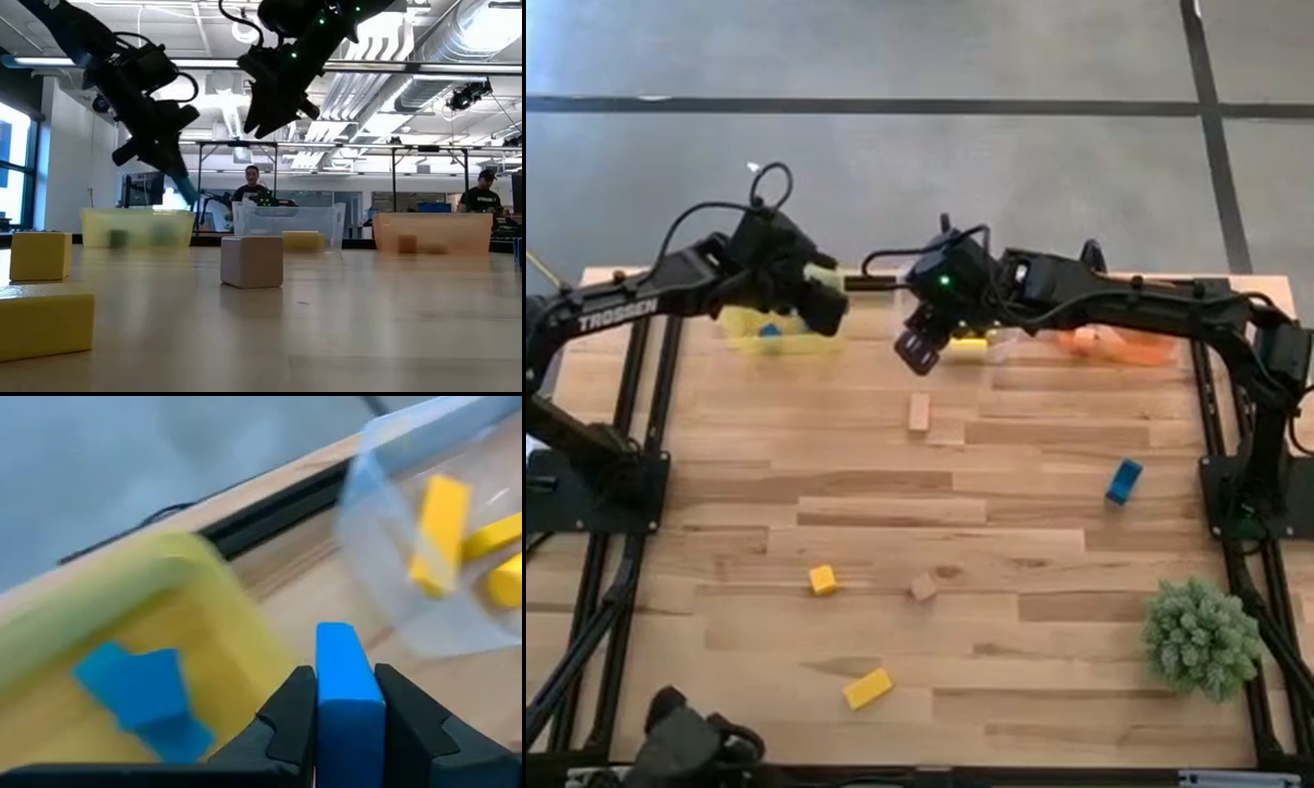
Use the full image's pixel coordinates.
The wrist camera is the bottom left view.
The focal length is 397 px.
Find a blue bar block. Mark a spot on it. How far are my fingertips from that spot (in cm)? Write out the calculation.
Where the fingertips would meet: pixel (344, 687), depth ≈ 11.0 cm
Blue bar block: pixel (348, 701), depth ≈ 8.0 cm
Forward = object depth - fingertip depth = 8.0 - 11.0 = -3.0 cm
Right of the fingertips ≈ -0.2 cm
Down from the fingertips ≈ -0.2 cm
Distance = sqrt(forward^2 + right^2 + down^2) = sqrt((-3.0)^2 + (-0.2)^2 + (-0.2)^2) = 3.0 cm
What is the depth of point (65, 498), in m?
1.095
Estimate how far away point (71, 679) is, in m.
0.204
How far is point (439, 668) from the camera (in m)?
0.261
